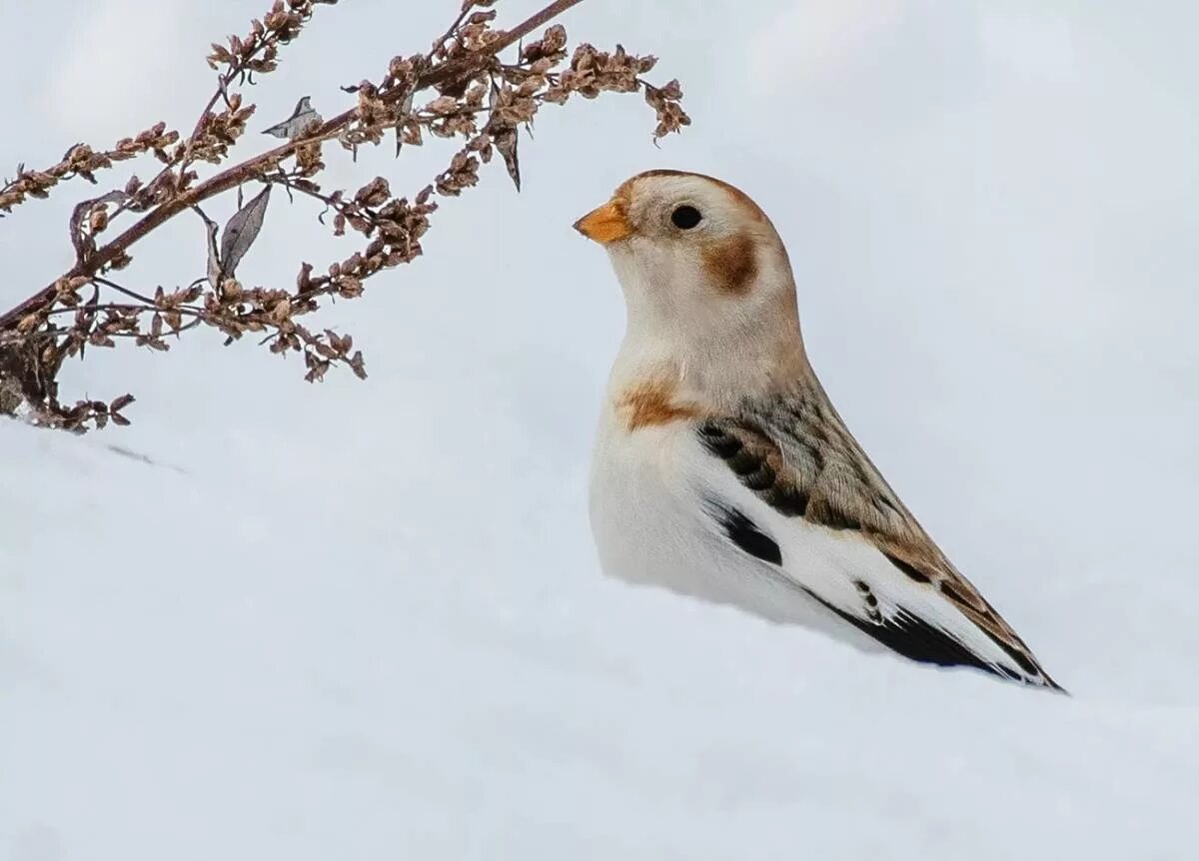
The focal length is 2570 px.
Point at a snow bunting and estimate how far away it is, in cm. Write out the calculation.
Position in the image: (754, 447)
Edge pixels: (599, 207), (916, 659)
Size in pixels = √((916 - 599)² + (659 - 207)²) = 552 px
Actual size ≈ 12.3 cm
Depth = focal length · actual size / size in pixels = 2570 · 12.3 / 552 = 57.3 cm
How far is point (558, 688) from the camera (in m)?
0.47
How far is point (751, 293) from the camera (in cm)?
58.2
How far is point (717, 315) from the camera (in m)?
0.58
